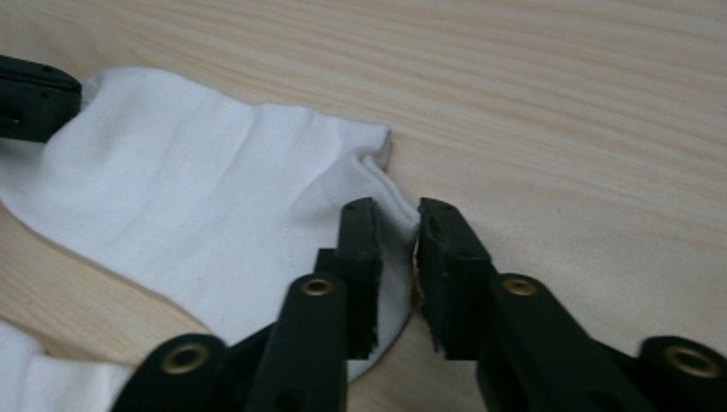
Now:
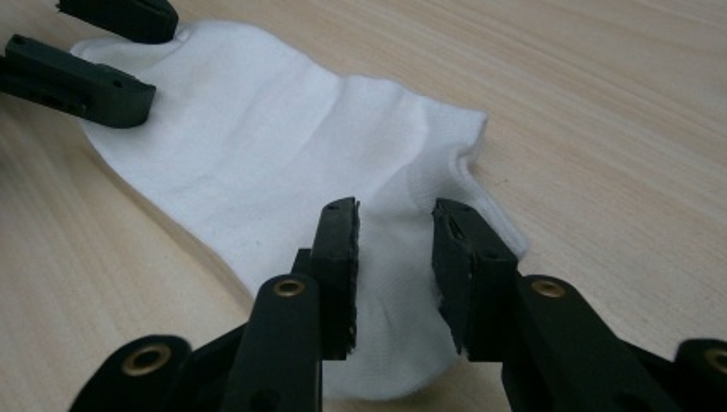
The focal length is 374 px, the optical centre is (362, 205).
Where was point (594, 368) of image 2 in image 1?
on the gripper
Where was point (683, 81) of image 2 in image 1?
hidden
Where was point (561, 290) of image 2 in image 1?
on the gripper
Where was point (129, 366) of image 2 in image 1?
on the gripper
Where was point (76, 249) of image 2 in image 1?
out of view
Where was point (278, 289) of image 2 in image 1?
on the gripper
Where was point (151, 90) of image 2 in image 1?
moved
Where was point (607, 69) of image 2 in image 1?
hidden
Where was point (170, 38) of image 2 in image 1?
moved
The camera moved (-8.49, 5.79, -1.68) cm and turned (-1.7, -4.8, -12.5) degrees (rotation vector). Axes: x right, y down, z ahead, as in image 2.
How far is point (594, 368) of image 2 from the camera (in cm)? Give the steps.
In image 1: it moves with the camera, so can't triangulate
Estimated depth ~ 5.0 cm
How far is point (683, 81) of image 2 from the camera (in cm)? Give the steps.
In image 1: hidden, so can't triangulate
Estimated depth ~ 13.6 cm
